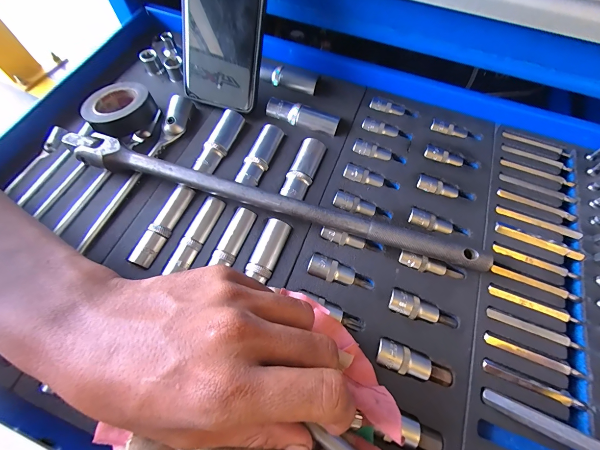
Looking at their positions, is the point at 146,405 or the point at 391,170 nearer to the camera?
the point at 146,405

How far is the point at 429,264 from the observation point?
0.741 ft

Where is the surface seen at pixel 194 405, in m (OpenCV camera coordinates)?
(-0.042, 0.072, 0.109)

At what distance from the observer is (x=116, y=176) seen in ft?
0.817

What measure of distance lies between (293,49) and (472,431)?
1.310ft

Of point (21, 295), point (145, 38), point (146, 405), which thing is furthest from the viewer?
point (145, 38)

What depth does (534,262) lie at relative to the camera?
0.229 m

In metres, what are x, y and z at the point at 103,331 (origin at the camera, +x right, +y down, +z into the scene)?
(-0.093, 0.050, 0.129)

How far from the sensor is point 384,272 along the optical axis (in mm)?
222

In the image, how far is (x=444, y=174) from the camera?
0.268 m

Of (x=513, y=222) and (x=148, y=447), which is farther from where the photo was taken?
(x=513, y=222)

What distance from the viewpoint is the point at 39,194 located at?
24.2cm

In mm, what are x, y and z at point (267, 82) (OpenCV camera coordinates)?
(-37, -162, 309)

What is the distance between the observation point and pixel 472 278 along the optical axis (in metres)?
0.224

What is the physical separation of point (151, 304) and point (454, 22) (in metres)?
0.336

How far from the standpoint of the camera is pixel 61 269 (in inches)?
6.05

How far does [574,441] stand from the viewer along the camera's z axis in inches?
6.24

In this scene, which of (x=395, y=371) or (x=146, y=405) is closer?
(x=146, y=405)

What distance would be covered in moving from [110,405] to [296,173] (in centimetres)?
20.2

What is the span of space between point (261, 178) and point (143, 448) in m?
0.203

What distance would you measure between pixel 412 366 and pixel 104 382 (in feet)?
0.603

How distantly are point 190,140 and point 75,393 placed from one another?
218 millimetres

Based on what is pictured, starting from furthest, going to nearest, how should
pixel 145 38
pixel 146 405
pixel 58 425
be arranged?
pixel 145 38, pixel 58 425, pixel 146 405
